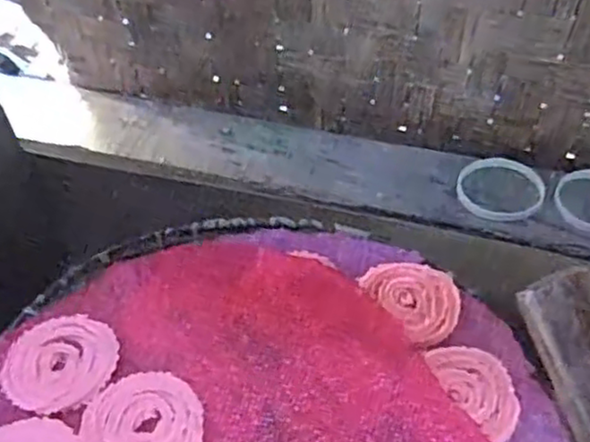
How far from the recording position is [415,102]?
30.24 inches

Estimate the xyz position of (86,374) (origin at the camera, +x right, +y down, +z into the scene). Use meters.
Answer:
(-0.147, 0.108, 0.478)

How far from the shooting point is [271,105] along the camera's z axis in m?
0.830

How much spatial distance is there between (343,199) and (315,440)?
36.8 centimetres

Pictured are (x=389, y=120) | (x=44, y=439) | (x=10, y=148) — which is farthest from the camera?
(x=389, y=120)

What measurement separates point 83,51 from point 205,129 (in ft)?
0.624

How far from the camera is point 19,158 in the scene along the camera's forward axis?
2.259 feet

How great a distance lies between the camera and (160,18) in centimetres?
79.3

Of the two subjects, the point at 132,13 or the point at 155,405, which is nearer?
the point at 155,405

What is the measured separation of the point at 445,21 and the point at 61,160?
408mm

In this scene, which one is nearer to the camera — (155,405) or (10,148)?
(155,405)

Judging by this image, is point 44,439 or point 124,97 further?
point 124,97

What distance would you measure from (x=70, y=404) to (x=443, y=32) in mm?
484

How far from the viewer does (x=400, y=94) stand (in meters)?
0.768

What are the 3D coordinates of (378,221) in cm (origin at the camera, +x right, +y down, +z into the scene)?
(7.8, 0.1, 64.8)

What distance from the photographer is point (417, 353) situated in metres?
0.469

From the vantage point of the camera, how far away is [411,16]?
2.261ft

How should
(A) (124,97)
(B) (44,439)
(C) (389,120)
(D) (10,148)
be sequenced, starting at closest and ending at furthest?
(B) (44,439)
(D) (10,148)
(C) (389,120)
(A) (124,97)

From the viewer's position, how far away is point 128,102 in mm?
886

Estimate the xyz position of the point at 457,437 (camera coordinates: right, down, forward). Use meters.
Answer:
(0.102, 0.137, 0.427)

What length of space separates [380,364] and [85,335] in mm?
216

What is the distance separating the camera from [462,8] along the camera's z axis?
662mm

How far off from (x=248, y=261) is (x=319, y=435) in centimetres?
15.6
